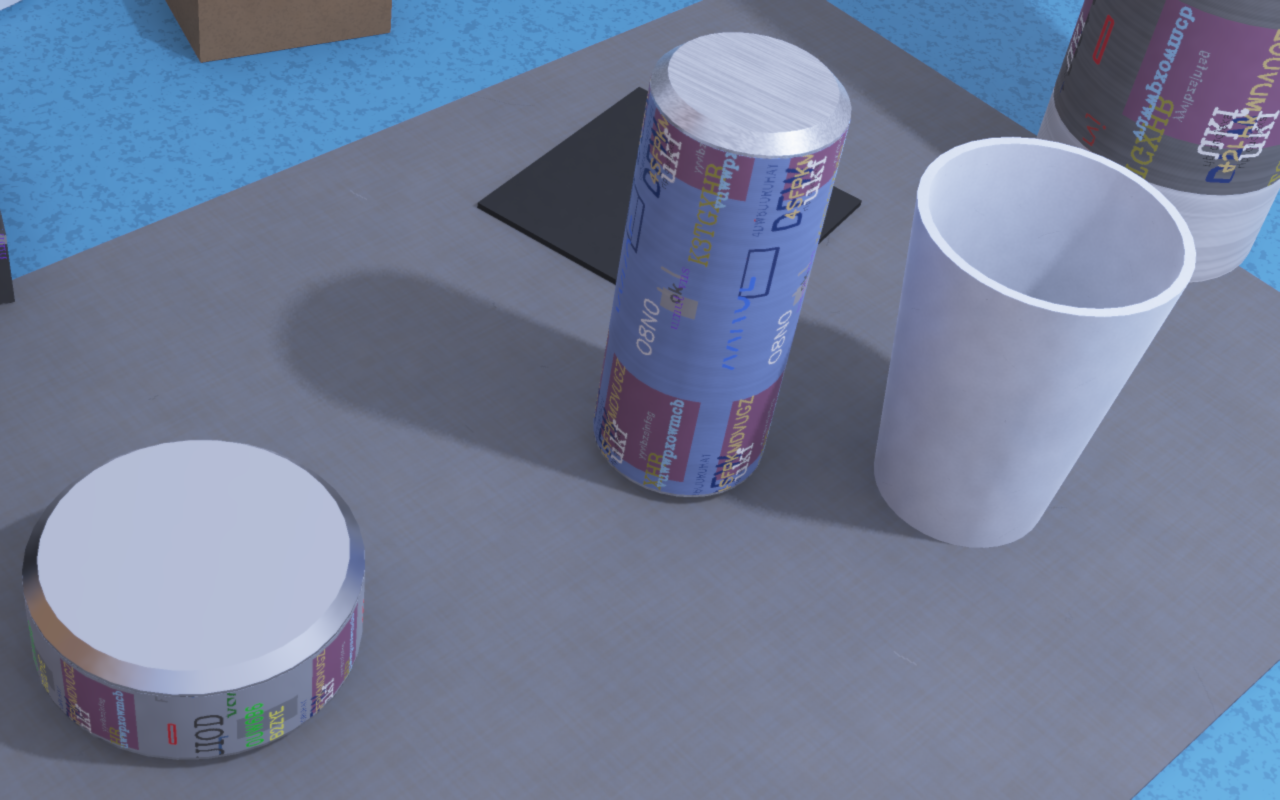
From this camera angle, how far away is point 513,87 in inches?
27.02

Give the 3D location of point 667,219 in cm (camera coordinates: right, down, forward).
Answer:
(0.7, -4.7, 47.6)

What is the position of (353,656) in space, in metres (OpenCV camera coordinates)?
(-0.075, 0.067, 0.476)

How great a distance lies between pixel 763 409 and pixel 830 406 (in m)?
0.061

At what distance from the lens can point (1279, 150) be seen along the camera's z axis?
2.042ft

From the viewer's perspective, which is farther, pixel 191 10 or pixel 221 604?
pixel 191 10

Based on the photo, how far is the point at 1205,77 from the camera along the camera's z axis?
59.6 centimetres

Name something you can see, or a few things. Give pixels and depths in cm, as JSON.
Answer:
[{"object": "can", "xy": [194, 598], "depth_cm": 44.9}]

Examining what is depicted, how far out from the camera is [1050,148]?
0.521 meters

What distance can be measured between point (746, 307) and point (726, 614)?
0.294ft

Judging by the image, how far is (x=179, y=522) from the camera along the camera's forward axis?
0.466 meters

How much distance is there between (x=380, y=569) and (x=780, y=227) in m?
0.148

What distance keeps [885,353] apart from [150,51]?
295 mm

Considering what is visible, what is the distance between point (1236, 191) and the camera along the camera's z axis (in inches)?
24.73

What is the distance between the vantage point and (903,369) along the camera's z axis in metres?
0.520

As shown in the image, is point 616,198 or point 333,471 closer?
point 333,471

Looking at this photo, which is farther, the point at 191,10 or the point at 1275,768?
the point at 191,10

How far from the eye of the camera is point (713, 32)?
0.733 m
